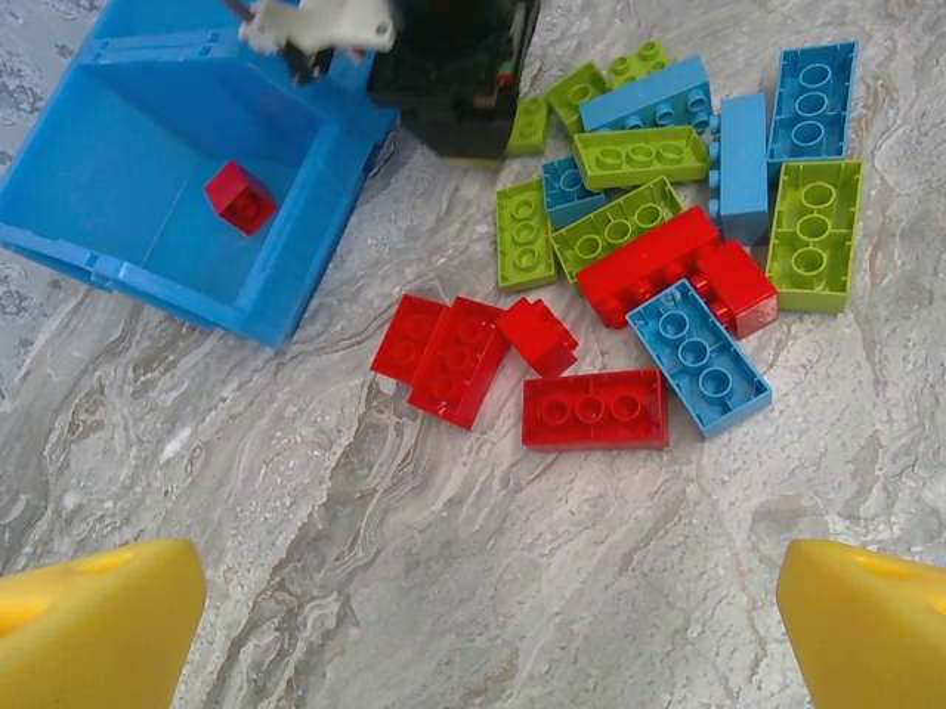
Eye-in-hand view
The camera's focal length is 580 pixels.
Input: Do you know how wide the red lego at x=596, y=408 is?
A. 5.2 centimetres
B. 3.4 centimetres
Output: B
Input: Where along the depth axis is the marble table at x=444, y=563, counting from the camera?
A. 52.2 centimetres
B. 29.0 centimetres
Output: B
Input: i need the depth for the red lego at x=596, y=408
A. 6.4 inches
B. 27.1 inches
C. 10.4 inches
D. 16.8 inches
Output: C
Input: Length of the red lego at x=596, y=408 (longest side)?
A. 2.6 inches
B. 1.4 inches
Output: A
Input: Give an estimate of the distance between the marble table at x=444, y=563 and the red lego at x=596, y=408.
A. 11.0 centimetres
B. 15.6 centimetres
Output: A
